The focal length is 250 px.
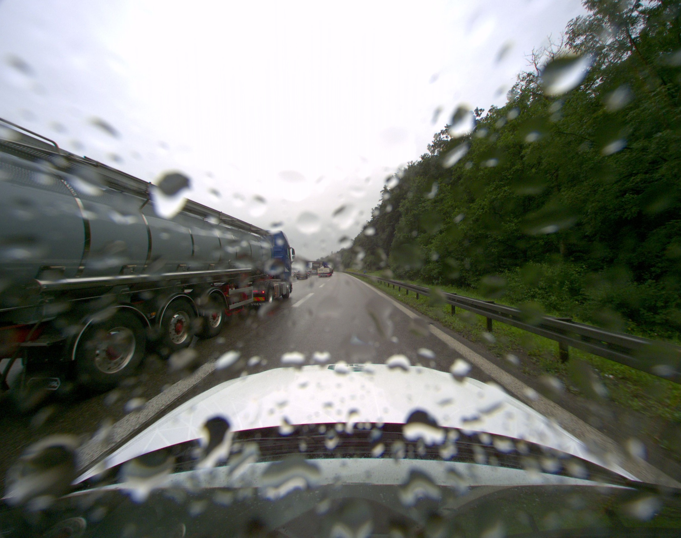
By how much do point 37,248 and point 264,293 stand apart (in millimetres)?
7183

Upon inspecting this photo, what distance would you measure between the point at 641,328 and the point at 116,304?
41.9 ft

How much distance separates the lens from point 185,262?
5.44m

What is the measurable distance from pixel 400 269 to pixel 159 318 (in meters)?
34.8

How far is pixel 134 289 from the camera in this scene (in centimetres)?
453

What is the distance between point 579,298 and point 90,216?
13.7 m

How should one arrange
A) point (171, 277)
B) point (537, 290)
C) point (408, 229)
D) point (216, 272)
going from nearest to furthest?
point (171, 277) → point (216, 272) → point (537, 290) → point (408, 229)

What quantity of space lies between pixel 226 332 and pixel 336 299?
277 inches

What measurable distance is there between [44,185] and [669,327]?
1344 centimetres

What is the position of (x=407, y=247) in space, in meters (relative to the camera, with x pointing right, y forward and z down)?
(7.53, 30.78, -2.38)

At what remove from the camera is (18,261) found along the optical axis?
2.66 meters

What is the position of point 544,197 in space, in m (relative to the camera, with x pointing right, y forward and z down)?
(10.89, 13.94, -3.79)

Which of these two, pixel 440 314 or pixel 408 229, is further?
pixel 408 229

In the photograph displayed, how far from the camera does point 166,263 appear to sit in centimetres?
482

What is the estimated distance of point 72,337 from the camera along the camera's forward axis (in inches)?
114

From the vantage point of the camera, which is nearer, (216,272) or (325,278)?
(216,272)

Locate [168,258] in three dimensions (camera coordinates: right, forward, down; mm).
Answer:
(-3342, 4829, -173)

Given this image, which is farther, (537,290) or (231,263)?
(537,290)

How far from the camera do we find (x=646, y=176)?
6.78m

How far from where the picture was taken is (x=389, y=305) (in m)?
10.4

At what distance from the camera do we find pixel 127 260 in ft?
13.2

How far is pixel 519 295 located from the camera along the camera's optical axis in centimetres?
1197

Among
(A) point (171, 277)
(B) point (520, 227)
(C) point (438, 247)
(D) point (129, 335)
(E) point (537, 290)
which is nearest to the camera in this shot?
(D) point (129, 335)
